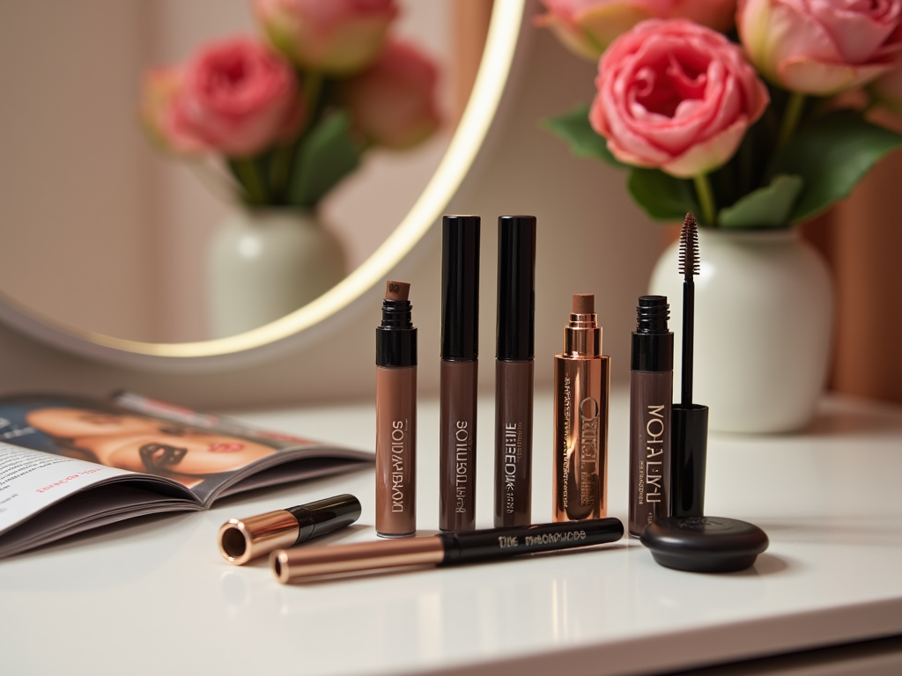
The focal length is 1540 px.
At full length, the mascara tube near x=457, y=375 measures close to 120 millimetres.
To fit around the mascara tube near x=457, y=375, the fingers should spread 13 millimetres.
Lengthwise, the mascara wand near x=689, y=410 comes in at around 116 millimetres.
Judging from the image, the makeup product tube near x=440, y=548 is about 127 millimetres long.
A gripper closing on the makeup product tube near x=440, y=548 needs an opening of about 11 millimetres.
